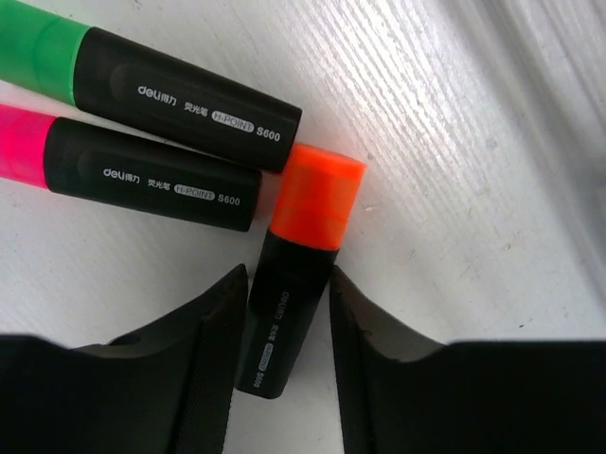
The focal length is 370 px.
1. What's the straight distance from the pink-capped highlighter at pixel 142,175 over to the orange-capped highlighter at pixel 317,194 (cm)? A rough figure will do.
About 6 centimetres.
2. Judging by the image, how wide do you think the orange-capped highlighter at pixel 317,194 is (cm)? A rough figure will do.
3 centimetres wide.
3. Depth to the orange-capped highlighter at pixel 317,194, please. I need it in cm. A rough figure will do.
I'd say 12 centimetres.
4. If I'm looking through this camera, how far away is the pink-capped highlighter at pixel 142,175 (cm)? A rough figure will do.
I'd say 13 centimetres.
